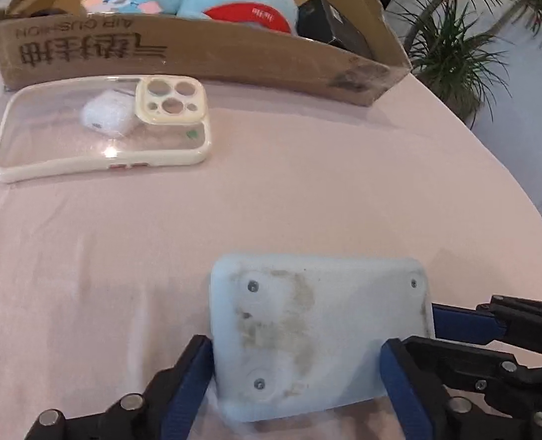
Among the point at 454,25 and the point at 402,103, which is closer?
the point at 402,103

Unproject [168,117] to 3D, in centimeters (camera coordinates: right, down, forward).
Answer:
(-5.9, -6.0, 16.4)

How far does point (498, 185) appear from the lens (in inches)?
14.85

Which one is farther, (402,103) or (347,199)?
(402,103)

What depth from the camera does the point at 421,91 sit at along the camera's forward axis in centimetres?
53.0

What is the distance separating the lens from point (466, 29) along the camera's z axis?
3.223 ft

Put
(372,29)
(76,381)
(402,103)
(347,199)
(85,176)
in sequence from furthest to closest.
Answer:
(402,103), (372,29), (347,199), (85,176), (76,381)

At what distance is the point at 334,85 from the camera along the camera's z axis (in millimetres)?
280

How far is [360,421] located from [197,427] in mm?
70

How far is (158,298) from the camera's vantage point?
0.388 feet

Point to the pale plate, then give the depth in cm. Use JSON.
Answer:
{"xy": [319, 340], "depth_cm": 10.3}

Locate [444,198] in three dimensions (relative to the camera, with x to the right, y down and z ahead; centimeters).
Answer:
(16.6, -2.5, 26.2)

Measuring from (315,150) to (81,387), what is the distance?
0.207 meters

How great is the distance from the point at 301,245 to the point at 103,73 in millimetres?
203

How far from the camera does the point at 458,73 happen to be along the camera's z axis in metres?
1.029

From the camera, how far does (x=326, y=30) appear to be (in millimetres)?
248

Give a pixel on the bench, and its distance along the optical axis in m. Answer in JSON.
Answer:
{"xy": [45, 300], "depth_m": 0.099}

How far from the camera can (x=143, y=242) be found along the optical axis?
0.434ft

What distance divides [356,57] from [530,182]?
1.554 m
